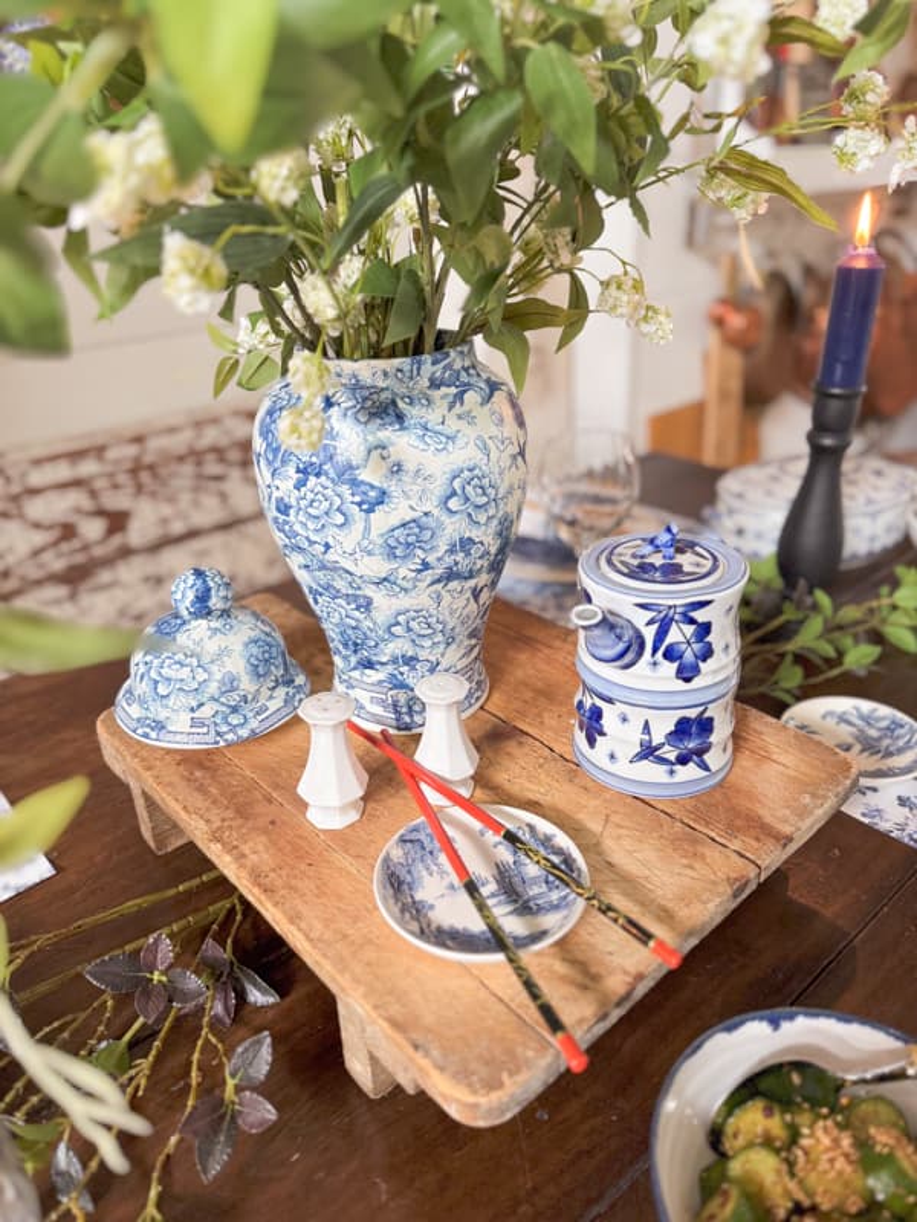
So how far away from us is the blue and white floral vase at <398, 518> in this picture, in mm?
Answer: It's about 806 millimetres away.
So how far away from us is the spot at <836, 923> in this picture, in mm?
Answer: It's about 845 millimetres away.
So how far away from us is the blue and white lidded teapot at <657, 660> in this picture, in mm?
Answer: It's about 788 millimetres away.
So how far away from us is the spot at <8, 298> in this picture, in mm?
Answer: It's about 539 millimetres away.
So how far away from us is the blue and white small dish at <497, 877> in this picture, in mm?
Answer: It's about 774 millimetres away.
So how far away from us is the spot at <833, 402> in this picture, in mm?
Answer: It's about 1117 millimetres away.
